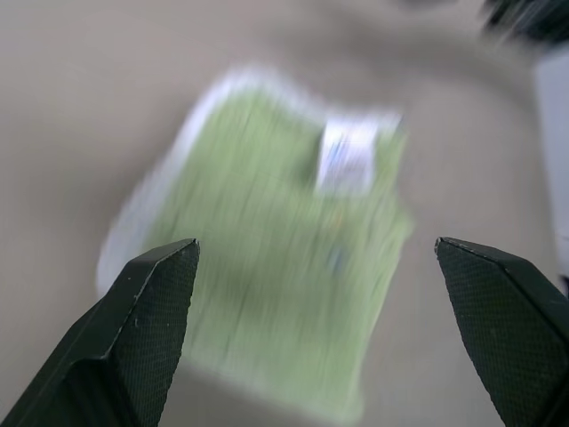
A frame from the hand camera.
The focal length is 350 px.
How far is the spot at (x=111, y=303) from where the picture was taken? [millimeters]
64 mm.

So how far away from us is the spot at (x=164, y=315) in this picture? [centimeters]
7.7 cm.

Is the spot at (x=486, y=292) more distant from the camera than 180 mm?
No.

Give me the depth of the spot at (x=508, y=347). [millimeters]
70 mm.

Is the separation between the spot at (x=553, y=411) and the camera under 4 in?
Yes.

